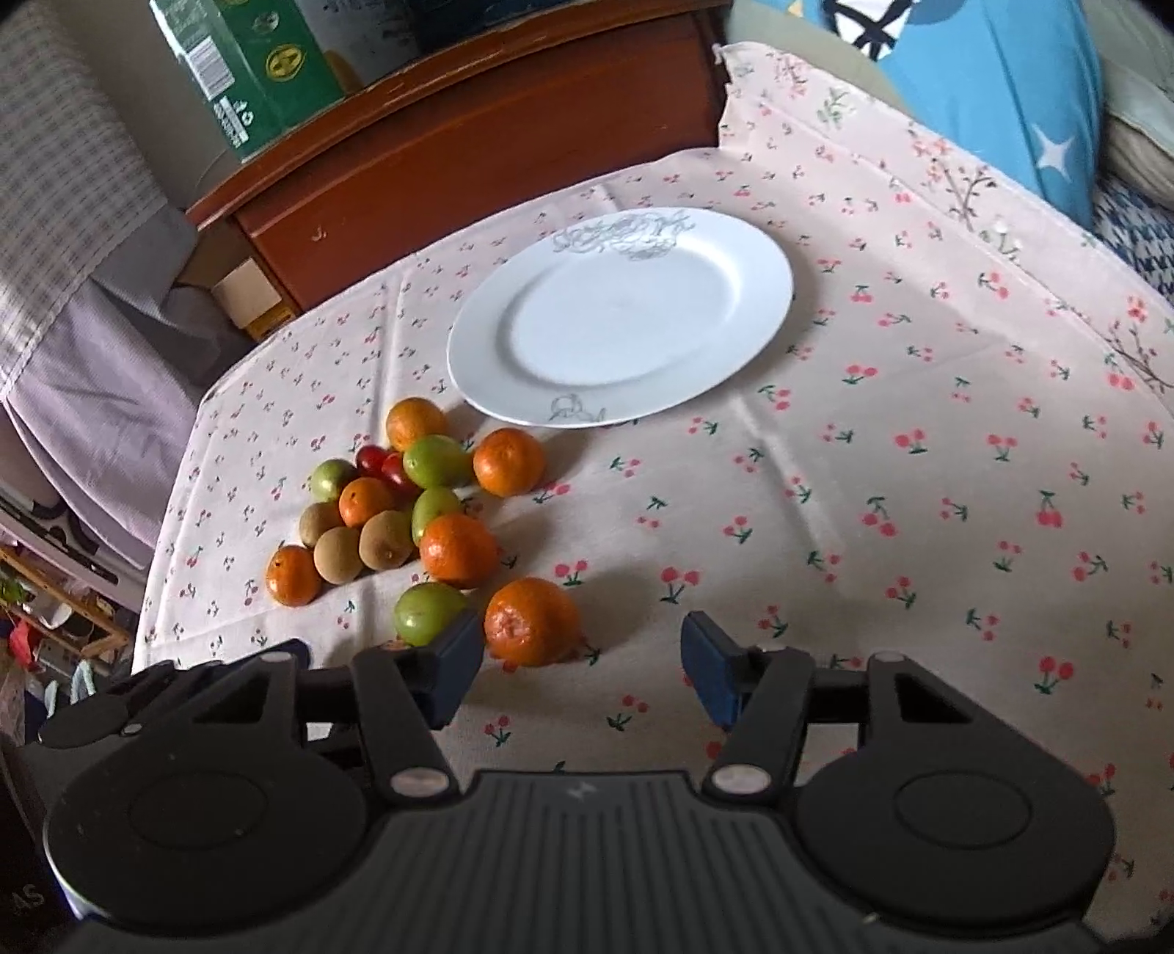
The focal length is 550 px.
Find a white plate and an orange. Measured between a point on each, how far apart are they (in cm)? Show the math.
White plate: at (621, 316), depth ≈ 30.2 cm
Orange: at (532, 617), depth ≈ 18.2 cm
Gap in the image plane ≈ 14.9 cm
Depth gap = 30.2 − 18.2 = 12.0 cm
Straight-line distance = √(gap in the image plane² + depth gap²) = √(14.9² + 12.0²) = 19.1 cm
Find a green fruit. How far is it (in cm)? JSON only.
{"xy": [425, 607], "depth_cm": 20.2}
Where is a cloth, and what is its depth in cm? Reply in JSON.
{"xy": [939, 472], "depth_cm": 18.6}
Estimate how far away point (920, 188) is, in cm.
21.9
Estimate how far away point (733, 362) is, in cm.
24.3
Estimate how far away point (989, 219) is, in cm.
18.0
